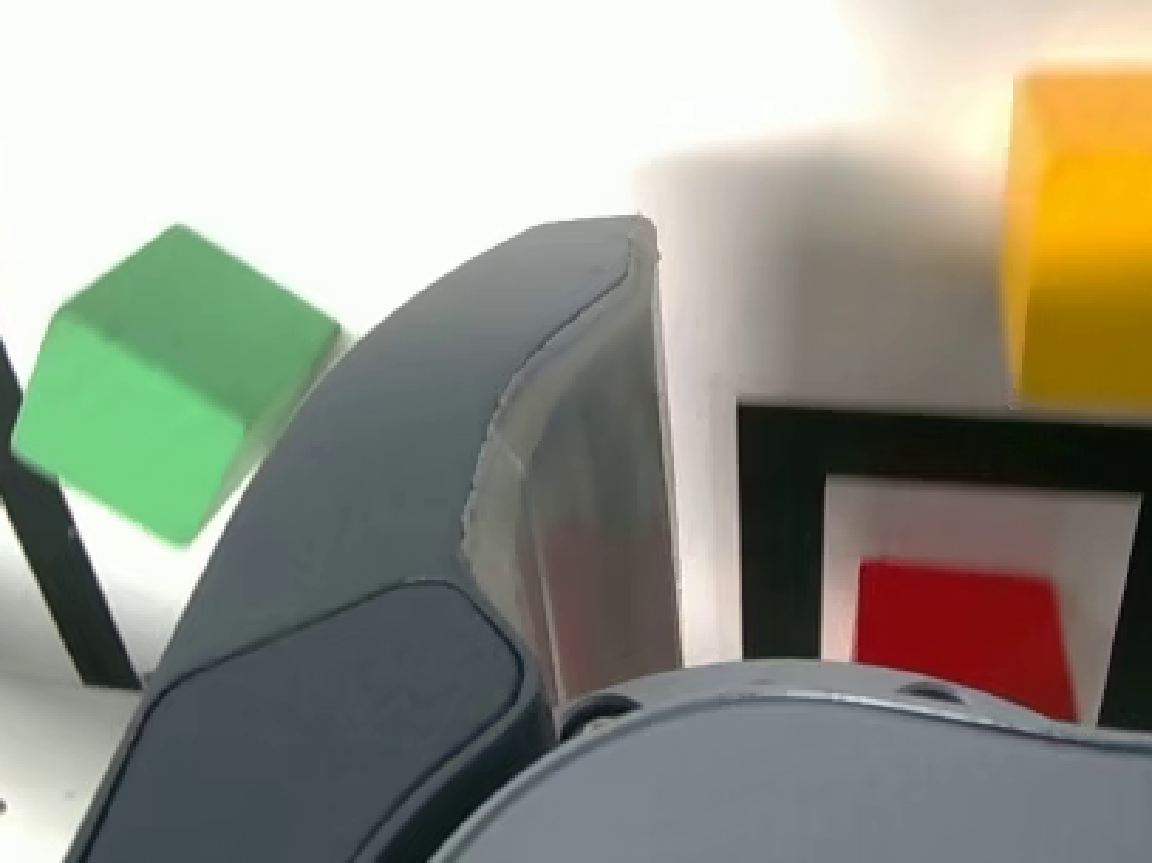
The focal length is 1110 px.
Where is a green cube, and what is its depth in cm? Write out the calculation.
Location: (182, 357)
Endpoints: (91, 496), (239, 262)
Apparent size = sqrt((239 - 91)^2 + (496 - 262)^2) = 277 px
Physical size ≈ 5.4 cm
Distance = focal length * physical size / apparent size = 1110 * 5.4 / 277 = 21.6 cm
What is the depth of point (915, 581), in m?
0.229
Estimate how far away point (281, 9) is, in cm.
20.2
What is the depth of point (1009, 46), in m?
0.180
